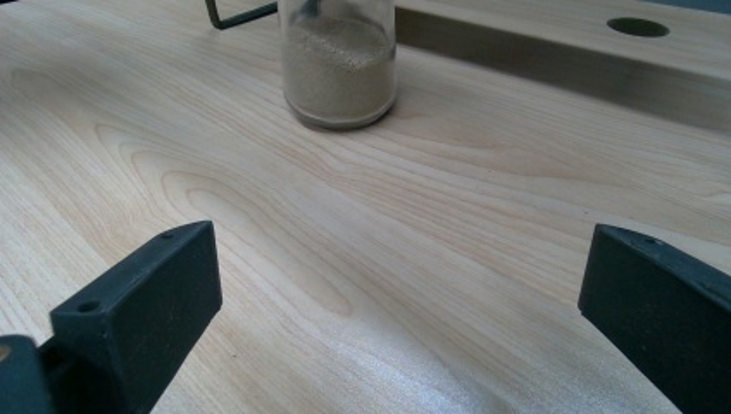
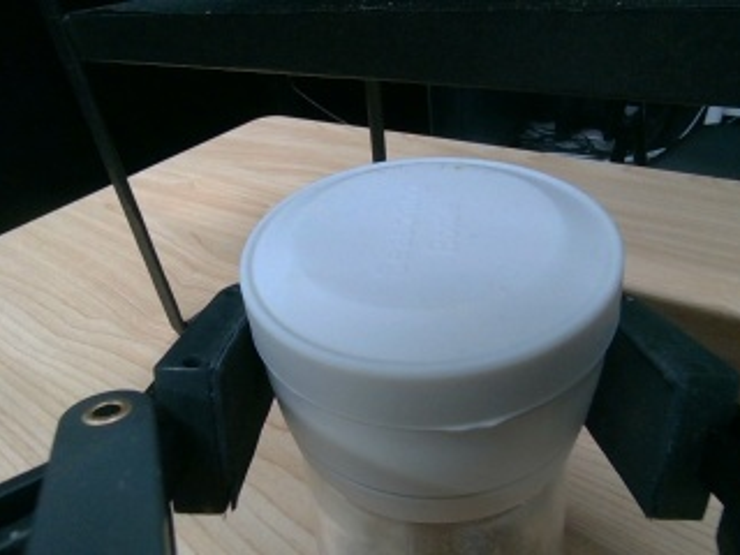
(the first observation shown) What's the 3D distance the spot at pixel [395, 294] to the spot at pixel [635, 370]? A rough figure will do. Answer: 71 mm.
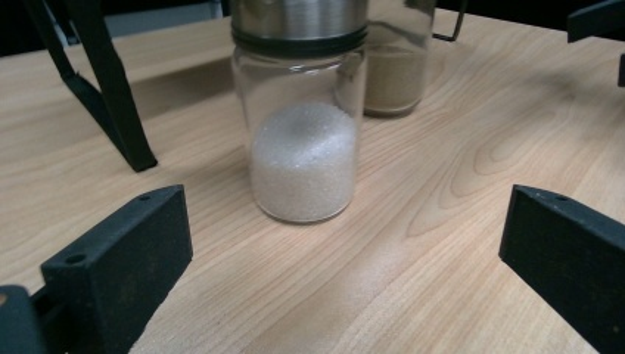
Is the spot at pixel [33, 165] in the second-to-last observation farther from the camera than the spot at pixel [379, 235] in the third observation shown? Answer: Yes.
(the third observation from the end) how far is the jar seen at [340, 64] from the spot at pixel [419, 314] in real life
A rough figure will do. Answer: 115 mm.
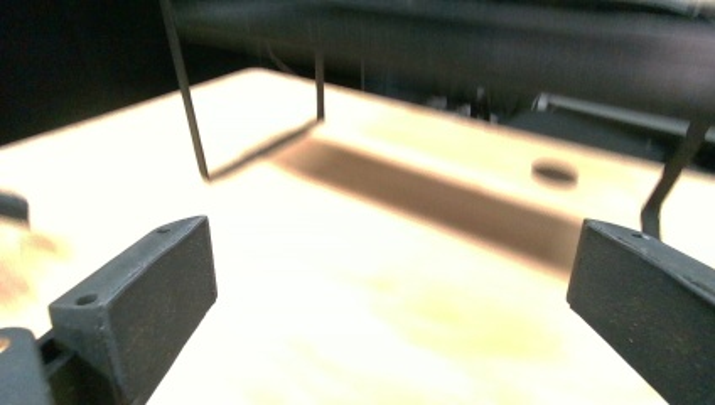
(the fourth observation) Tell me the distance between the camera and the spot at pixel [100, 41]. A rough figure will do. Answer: 875 mm.
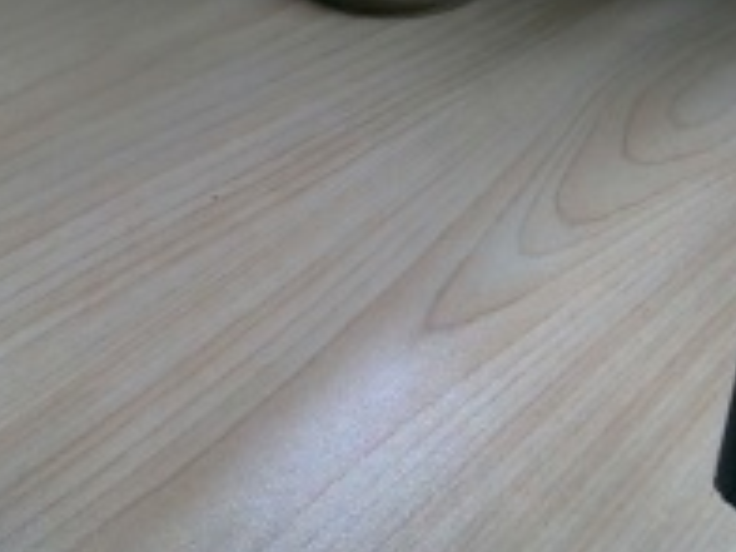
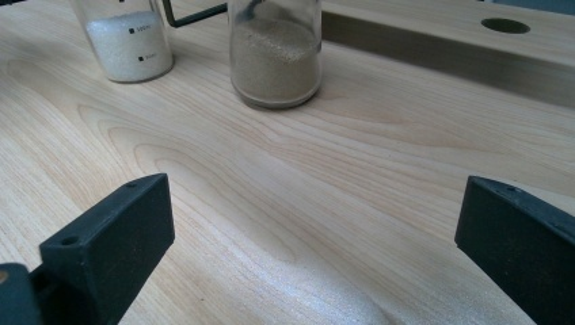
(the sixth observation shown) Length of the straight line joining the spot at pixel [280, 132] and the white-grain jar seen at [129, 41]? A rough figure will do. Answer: 119 mm.
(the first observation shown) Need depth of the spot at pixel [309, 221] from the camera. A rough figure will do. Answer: 146 mm.
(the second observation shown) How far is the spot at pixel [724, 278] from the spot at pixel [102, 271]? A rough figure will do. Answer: 316 mm.
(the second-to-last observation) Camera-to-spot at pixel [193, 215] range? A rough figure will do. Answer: 127 mm.
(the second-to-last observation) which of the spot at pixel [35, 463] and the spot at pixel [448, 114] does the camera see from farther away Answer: The spot at pixel [448, 114].
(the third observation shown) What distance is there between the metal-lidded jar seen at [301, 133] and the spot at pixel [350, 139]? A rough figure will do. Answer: 25 mm.
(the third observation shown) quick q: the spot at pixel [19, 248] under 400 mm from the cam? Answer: Yes.
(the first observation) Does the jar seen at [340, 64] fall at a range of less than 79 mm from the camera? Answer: No.
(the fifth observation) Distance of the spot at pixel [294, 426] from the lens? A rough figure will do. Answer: 102 mm.
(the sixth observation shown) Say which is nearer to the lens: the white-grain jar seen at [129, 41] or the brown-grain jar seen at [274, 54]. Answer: The brown-grain jar.
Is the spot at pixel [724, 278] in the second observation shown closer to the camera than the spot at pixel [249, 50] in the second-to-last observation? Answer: No.
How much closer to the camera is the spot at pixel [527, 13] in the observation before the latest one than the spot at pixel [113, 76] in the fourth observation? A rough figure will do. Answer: 737 mm.
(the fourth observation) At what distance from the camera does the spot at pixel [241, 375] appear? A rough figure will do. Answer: 180 mm.
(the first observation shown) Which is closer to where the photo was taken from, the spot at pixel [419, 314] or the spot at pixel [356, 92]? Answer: The spot at pixel [419, 314].
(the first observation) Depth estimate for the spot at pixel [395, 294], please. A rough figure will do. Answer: 123 mm.
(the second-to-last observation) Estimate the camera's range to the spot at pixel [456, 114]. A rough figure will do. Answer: 154 mm.
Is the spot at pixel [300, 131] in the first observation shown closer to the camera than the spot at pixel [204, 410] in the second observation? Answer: No.
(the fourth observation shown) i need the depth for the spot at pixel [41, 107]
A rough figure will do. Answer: 806 mm.
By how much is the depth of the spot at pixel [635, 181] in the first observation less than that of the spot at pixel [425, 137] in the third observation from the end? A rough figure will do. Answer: 237 mm.
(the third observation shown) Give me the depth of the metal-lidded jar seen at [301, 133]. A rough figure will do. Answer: 138 mm.
